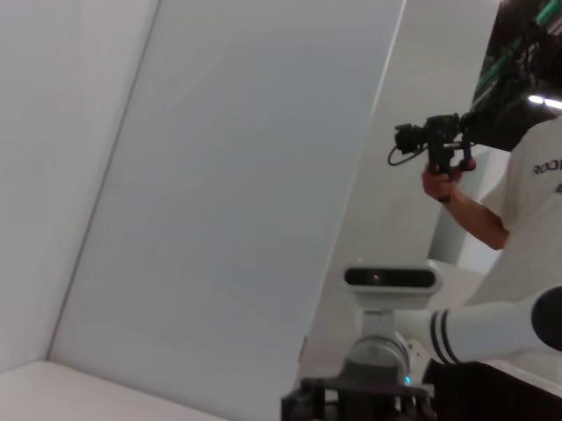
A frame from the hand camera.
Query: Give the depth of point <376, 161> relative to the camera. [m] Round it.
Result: 1.55 metres.
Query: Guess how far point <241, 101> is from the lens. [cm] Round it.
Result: 85 centimetres.
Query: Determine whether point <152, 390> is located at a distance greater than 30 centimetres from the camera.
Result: Yes.
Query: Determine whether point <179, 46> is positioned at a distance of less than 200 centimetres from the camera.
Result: Yes.
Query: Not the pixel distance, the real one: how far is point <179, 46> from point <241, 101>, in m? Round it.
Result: 0.13 metres.
